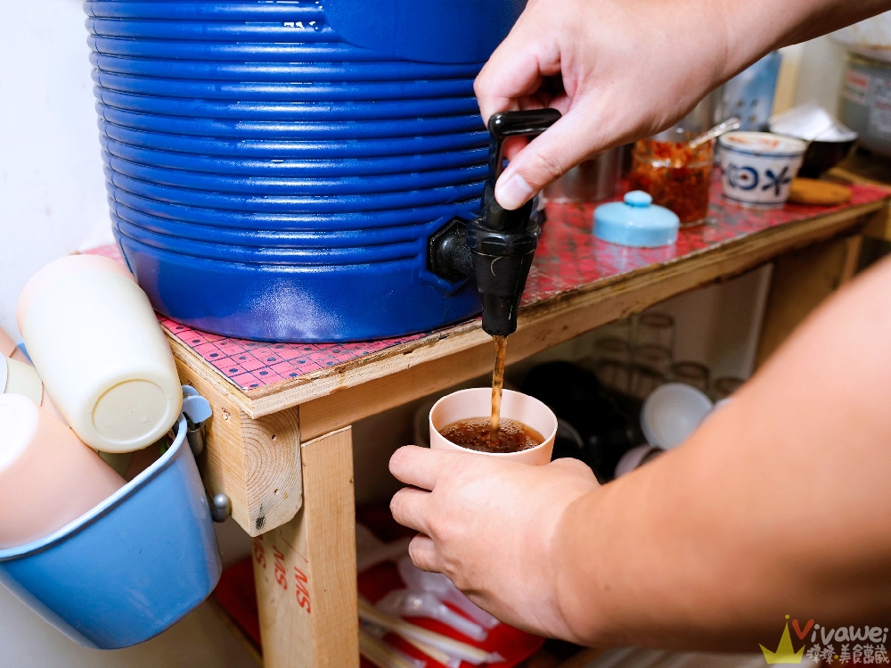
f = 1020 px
- How distant is the light blue plastic lid seen at 636,222 from the surface at 239,443?
- About 447mm.
- which is deeper the surface at 107,394 or the light blue plastic lid
- The light blue plastic lid.
- Estimate the distance between the camera and the surface at 239,443.
- About 734mm.
- Estimate the distance between the camera and the white ceramic bowl with blue pattern.
- About 1084mm.
- please estimate depth for the surface at 325,544
- About 801mm.
- what is distance of the surface at 334,433 to the camera
- About 775mm.
- I want to know how far the surface at 325,544 is from the white ceramic bowl with blue pattern seen at 759,167.
- About 618mm.
